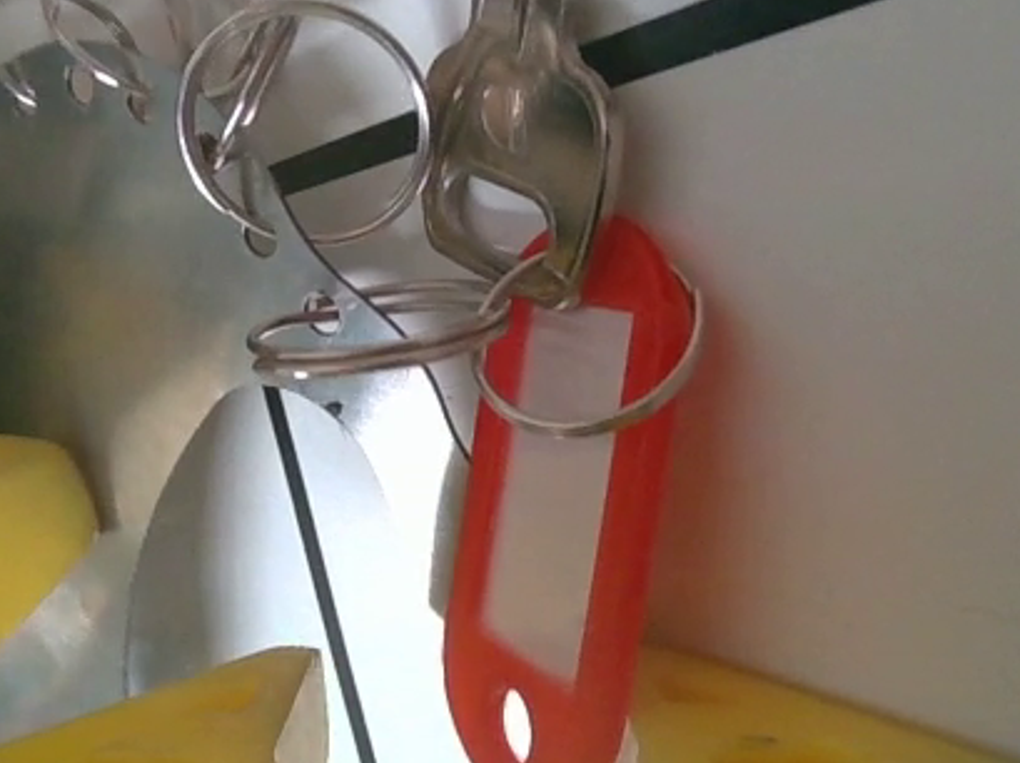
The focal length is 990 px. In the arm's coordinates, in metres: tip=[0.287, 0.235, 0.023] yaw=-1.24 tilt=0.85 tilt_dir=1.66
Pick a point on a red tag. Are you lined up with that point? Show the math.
Red tag: pixel (564, 512)
Where the gripper would land if it went straight down: (455, 693)
Offset right in the image ≈ 0.013 m
Offset up in the image ≈ 0.024 m
Image right, in the arm's axes = (cos(yaw), sin(yaw)) = (cos(-1.24), sin(-1.24)) = (0.325, -0.946)
Image up, in the arm's axes = (-sin(yaw), cos(yaw)) = (0.946, 0.325)
Move = offset right · image right + offset up · image up = 0.013 · (0.325, -0.946) + 0.024 · (0.946, 0.325) = (0.027, -0.004) m
Target = tip + move = (0.287, 0.235) + (0.027, -0.004) = (0.314, 0.231) m
Distance to move = √(0.027² + (-0.004)²) = 0.027 m
Lined up (within 0.02 m)? 0.027 ≥ 0.02, so no
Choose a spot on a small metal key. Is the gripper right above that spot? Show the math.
Small metal key: pixel (524, 120)
Where the gripper would land if it went straight down: (455, 693)
Offset right in the image ≈ 0.002 m
Offset up in the image ≈ 0.053 m
Image right, in the arm's axes = (cos(yaw), sin(yaw)) = (cos(-1.24), sin(-1.24)) = (0.325, -0.946)
Image up, in the arm's axes = (-sin(yaw), cos(yaw)) = (0.946, 0.325)
Move = offset right · image right + offset up · image up = 0.002 · (0.325, -0.946) + 0.053 · (0.946, 0.325) = (0.051, 0.015) m
Target = tip + move = (0.287, 0.235) + (0.051, 0.015) = (0.338, 0.250) m
Distance to move = √(0.051² + 0.015²) = 0.053 m
Lined up (within 0.02 m)? 0.053 ≥ 0.02, so no
